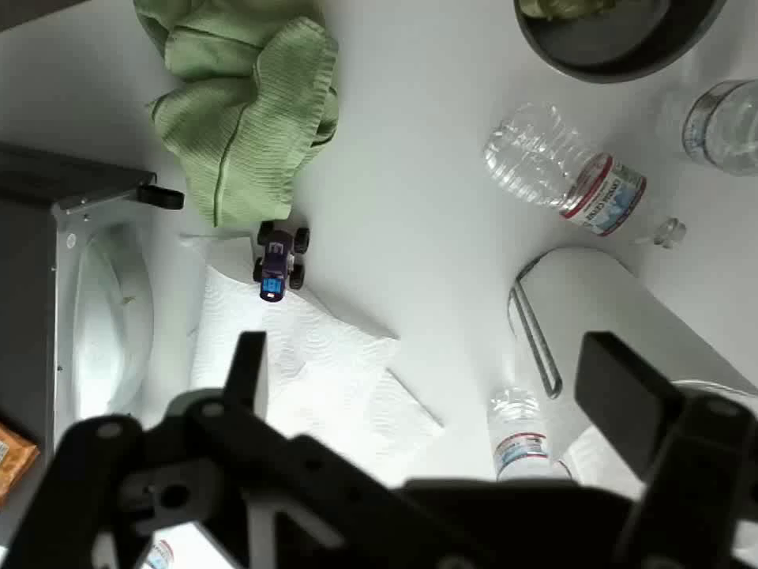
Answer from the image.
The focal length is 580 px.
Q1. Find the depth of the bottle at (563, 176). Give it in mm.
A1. approximately 551 mm

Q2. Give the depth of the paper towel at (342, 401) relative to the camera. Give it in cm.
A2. approximately 66.9 cm

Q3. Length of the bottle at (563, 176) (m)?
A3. approximately 0.188 m

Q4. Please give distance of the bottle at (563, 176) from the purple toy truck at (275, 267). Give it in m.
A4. approximately 0.291 m

